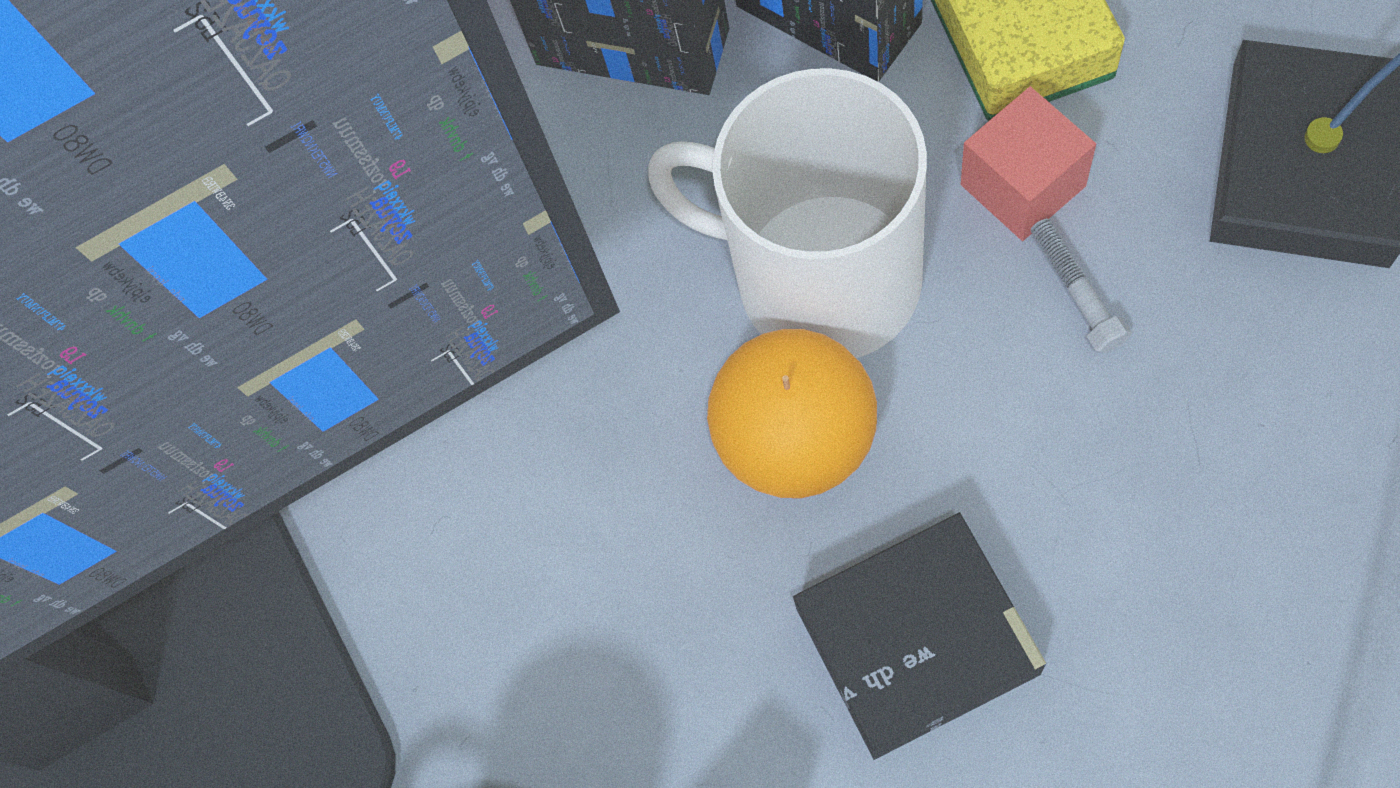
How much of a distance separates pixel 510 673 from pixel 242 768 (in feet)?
0.391

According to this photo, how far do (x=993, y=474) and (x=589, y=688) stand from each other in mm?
197

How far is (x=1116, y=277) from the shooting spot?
700 mm

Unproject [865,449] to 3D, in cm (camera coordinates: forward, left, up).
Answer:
(64.7, -6.9, -2.3)

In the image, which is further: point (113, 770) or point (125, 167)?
point (113, 770)

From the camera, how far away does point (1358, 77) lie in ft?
2.270

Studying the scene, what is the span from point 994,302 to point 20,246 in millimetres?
444

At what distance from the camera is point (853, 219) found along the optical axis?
721mm

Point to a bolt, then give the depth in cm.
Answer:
[1081, 290], 68.7 cm

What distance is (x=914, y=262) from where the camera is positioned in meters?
0.654

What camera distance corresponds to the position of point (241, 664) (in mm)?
677

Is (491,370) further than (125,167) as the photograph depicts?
Yes

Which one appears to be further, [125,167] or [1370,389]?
[1370,389]

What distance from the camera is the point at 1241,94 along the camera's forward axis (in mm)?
696

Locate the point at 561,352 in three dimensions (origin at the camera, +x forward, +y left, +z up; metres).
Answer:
(0.720, 0.064, 0.019)

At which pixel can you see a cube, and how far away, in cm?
(1026, 163), 68.0 cm

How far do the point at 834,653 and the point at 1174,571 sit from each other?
14.9 cm

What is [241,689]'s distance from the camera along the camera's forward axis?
673 millimetres

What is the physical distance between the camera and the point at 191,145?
0.373m
